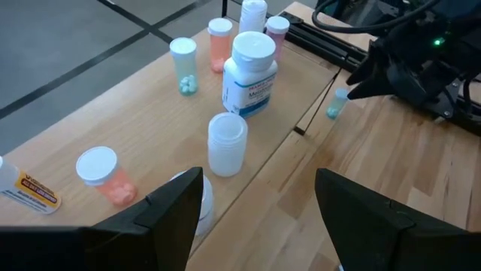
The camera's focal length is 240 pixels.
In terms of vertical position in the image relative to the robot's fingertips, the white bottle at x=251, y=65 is further up.
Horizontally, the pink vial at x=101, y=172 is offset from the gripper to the left.
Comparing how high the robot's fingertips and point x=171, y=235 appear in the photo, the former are higher.
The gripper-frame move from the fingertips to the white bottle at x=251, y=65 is 0.2 cm to the left, 4.2 cm up and 13.1 cm forward.
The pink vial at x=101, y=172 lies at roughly 16.5 cm from the camera.
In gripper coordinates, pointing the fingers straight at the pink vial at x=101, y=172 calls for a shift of 10.7 cm to the left and 2.4 cm down.
